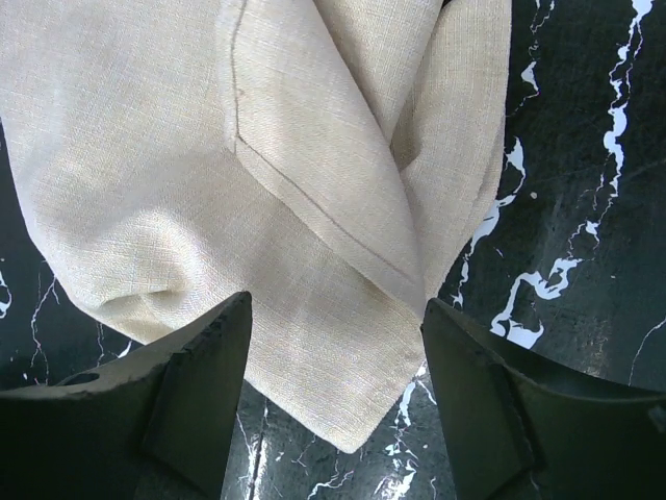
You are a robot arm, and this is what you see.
Question: Could you estimate how far the spot at x=336, y=278 is from the camera?
Answer: 180 millimetres

Question: Any idea how far the spot at x=220, y=238 is from the spot at x=213, y=157?
Answer: 48 millimetres

Question: How much distance lies between the spot at x=290, y=330 and the spot at x=336, y=278, point to point?
Answer: 30 millimetres

